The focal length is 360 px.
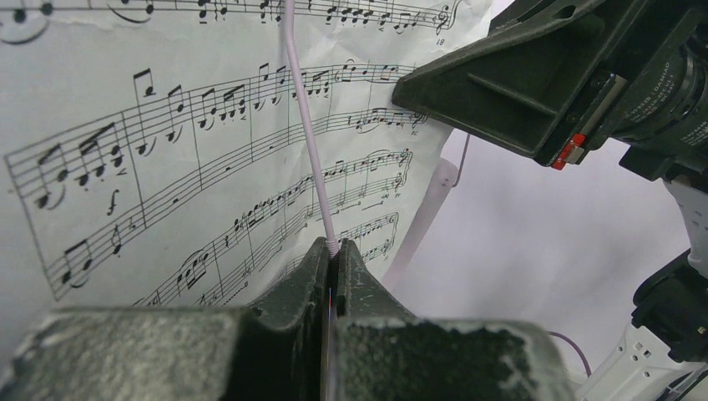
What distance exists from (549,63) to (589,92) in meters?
0.023

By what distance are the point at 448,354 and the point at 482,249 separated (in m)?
0.758

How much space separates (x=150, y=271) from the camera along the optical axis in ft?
0.367

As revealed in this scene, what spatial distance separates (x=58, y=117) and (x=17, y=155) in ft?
0.037

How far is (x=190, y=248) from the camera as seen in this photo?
0.405 ft

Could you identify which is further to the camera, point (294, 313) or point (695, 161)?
point (695, 161)

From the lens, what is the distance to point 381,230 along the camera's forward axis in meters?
0.226

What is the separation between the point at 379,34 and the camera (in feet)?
0.505

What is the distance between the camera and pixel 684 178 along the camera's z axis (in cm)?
27.5

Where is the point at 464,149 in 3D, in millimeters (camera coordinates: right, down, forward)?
(201, -97, 650)

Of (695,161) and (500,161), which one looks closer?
(695,161)

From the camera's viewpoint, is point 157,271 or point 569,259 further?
point 569,259

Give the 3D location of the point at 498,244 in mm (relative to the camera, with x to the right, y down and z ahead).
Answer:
(292, 84, 723)

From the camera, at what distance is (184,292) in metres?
0.125

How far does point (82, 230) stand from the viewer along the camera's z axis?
9.3 cm

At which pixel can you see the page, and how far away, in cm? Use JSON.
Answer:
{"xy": [167, 167], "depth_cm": 10.6}

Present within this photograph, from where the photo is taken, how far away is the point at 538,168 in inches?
25.04

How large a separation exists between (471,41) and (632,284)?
2.349ft
